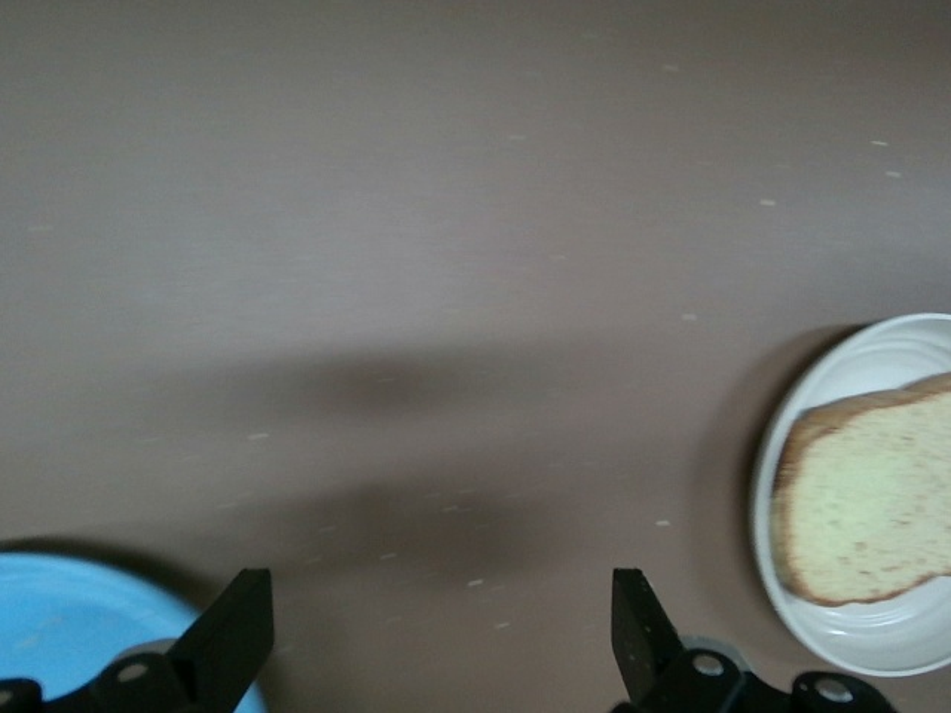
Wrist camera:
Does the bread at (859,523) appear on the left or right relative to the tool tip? right
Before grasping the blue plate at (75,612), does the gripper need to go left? yes
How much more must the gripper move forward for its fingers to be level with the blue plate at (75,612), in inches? 3in
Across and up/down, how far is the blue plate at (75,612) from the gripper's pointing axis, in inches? left: 6in; down: 2in
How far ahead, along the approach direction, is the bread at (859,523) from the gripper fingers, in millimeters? 145mm
